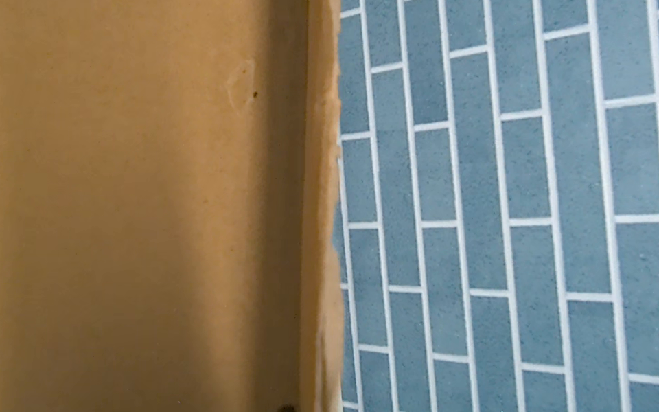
Give an estimate of the distance between point (521, 211) and point (408, 174).
a) 4.3 inches
b) 2.8 inches
a

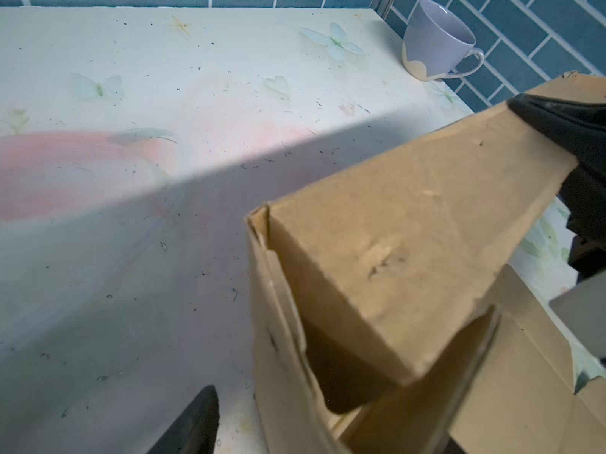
Give an estimate of the distance between point (208, 90) and point (551, 282).
a) 47.6 inches
b) 30.9 inches
c) 20.0 inches
d) 73.6 inches
c

